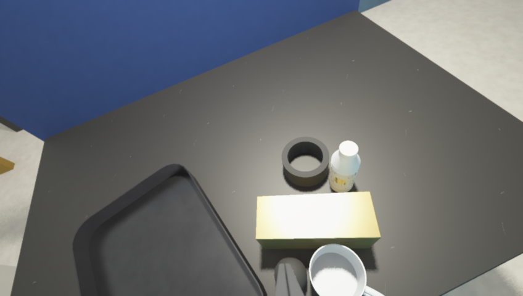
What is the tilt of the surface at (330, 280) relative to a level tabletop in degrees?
0°.
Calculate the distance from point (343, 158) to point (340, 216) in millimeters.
97 millimeters.
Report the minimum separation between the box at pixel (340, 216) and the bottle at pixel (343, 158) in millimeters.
36 millimeters.
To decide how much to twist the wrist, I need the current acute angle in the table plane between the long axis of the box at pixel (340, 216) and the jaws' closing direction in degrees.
1°.
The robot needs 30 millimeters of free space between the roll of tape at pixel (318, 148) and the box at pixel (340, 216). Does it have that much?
Yes.
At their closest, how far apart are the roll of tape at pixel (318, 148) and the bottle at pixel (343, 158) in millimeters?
8 millimeters.
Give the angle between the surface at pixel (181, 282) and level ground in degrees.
0°.
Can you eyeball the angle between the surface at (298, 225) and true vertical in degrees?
90°.
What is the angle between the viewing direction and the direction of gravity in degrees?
35°.
